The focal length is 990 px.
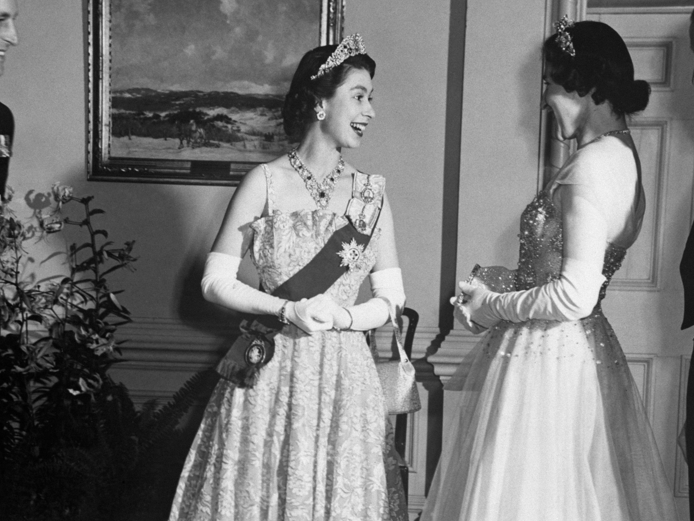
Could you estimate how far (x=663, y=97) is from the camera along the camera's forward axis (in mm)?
3699

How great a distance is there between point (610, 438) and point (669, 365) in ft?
5.25

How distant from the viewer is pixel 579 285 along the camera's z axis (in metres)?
2.11

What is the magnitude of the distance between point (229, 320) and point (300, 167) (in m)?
1.34

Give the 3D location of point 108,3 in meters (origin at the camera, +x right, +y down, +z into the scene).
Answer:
(-0.89, -0.96, 3.77)

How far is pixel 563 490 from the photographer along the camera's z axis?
2107mm

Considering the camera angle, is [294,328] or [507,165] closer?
[294,328]

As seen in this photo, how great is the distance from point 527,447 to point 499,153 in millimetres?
1635

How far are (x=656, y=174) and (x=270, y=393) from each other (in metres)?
1.92

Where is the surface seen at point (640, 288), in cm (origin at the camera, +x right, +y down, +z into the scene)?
(109, 10, 367)

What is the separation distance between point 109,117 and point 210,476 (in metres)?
1.80

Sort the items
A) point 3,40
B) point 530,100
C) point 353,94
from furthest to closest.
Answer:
point 530,100 > point 353,94 > point 3,40

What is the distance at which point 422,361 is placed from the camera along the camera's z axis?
3.70 m

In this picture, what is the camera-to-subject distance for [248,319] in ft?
8.33

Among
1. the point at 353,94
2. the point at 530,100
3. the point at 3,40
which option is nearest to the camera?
the point at 3,40

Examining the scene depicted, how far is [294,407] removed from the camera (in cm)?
244

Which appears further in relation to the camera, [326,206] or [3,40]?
[326,206]

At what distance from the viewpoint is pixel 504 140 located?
357 centimetres

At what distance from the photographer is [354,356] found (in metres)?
2.54

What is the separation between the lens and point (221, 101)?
375 cm

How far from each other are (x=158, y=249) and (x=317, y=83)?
1469 mm

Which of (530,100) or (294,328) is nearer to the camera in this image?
(294,328)

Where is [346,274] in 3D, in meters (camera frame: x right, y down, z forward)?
(0.00, 0.04, 2.54)
